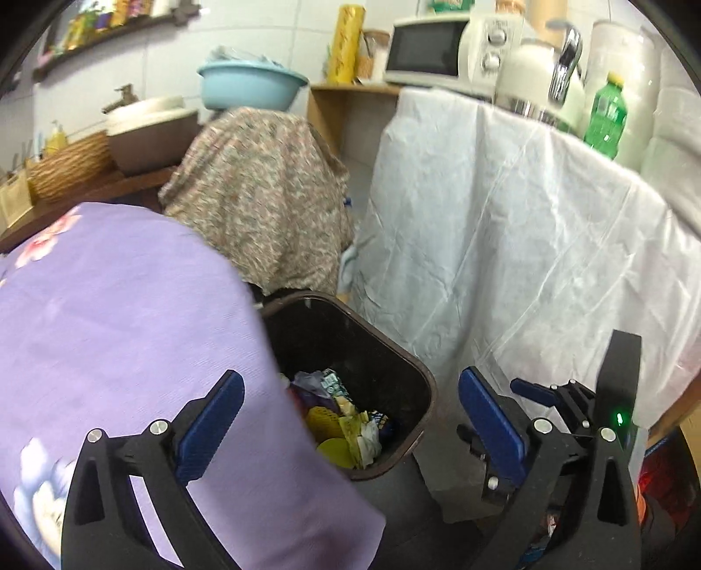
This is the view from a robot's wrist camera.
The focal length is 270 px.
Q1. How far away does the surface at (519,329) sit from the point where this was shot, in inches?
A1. ~13.5 inches

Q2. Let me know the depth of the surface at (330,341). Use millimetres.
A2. ~515 millimetres

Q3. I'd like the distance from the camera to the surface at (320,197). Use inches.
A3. ~30.8 inches

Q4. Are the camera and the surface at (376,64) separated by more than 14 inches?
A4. yes

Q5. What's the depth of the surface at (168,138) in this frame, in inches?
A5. ~17.5 inches

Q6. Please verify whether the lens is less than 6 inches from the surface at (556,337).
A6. no

